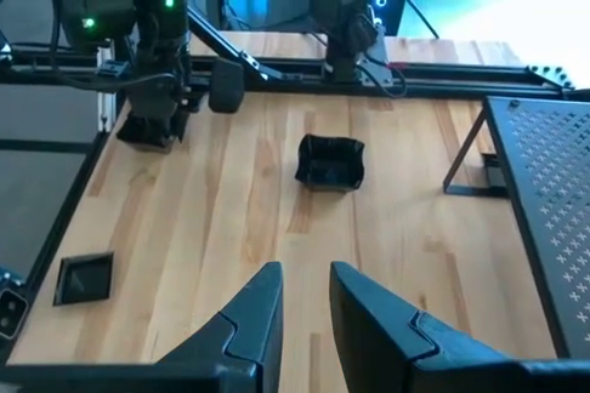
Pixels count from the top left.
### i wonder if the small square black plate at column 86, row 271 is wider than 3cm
yes

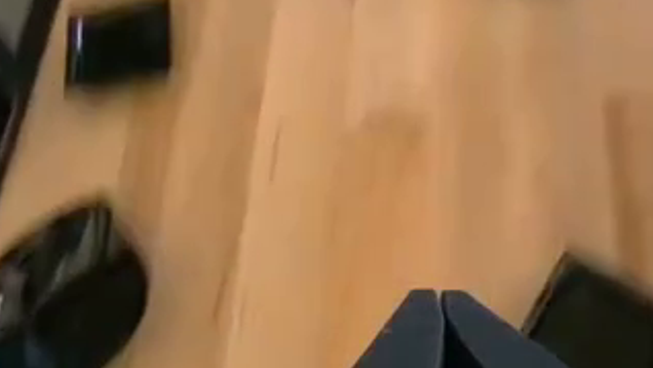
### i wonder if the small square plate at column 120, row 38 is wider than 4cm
yes

